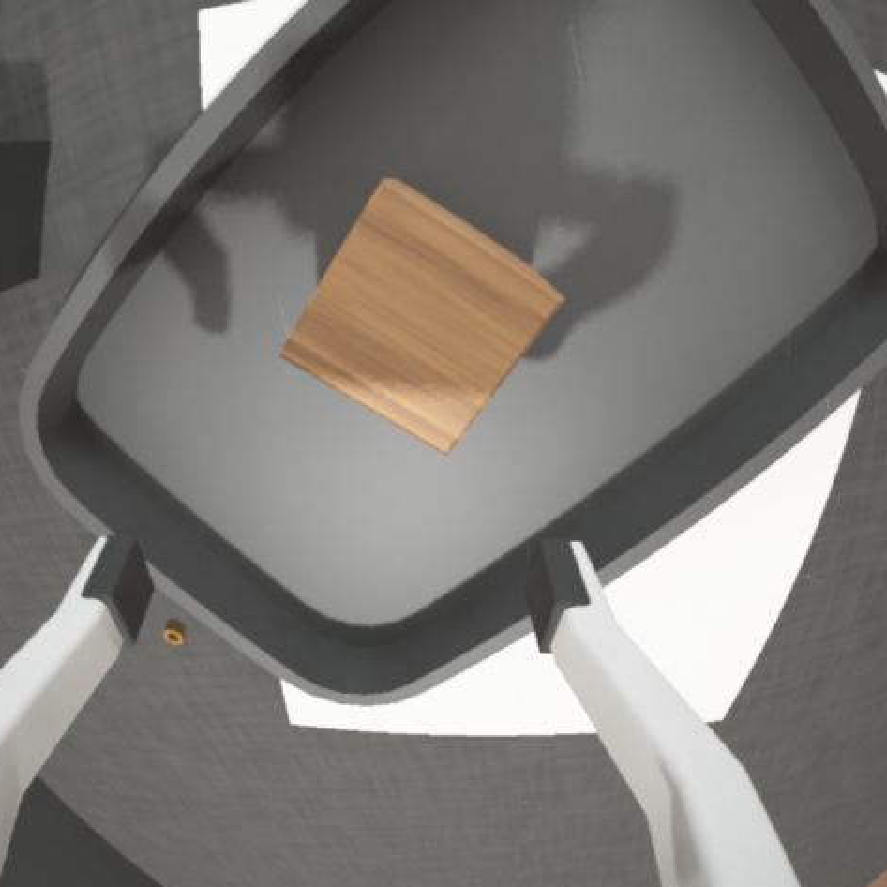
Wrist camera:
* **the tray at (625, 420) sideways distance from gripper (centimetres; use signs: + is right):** +9.5
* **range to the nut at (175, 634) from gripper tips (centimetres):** 16.8
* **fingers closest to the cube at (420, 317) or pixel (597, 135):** cube at (420, 317)
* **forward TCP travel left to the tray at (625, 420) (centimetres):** 6.4
